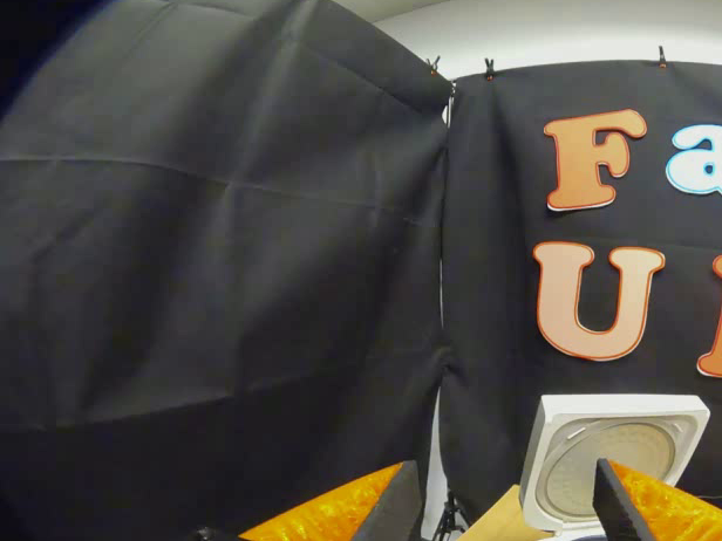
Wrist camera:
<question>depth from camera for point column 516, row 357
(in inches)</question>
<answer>Roughly 38.1 inches</answer>
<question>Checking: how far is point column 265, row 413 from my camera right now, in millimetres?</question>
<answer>Roughly 688 millimetres</answer>
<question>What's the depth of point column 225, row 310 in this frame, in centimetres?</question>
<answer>Roughly 66.1 centimetres</answer>
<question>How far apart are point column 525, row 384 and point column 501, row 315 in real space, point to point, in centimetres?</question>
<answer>Roughly 24.1 centimetres</answer>
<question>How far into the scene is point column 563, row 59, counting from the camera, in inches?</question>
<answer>Roughly 36.6 inches</answer>
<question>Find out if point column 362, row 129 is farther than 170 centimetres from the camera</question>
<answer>No</answer>
